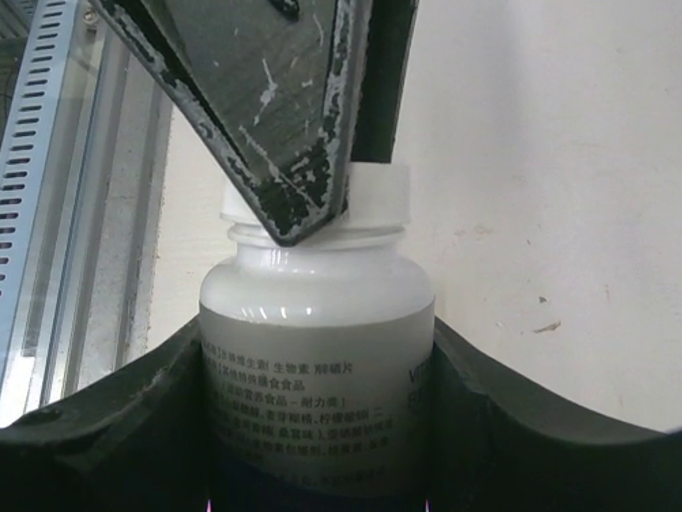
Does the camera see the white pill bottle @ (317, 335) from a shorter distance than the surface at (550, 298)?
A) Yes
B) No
A
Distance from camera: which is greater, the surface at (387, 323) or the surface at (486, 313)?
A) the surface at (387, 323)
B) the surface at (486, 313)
B
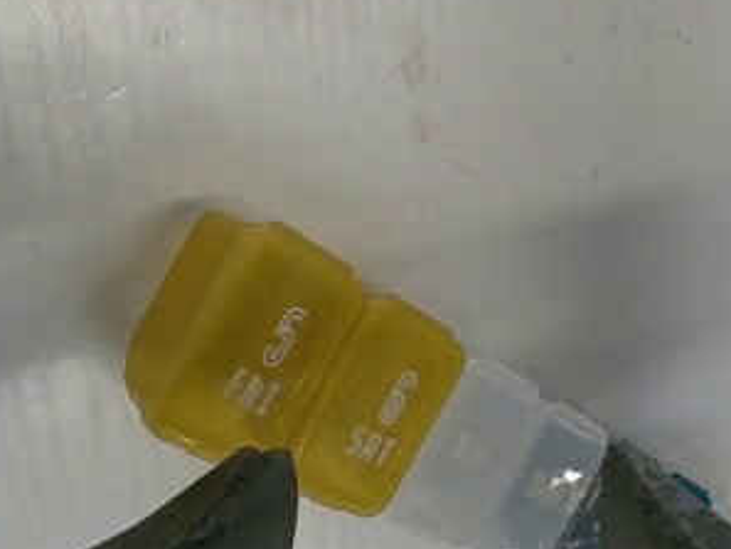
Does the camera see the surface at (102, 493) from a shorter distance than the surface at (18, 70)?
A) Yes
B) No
B
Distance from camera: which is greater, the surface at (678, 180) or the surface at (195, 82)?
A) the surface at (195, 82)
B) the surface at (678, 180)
B
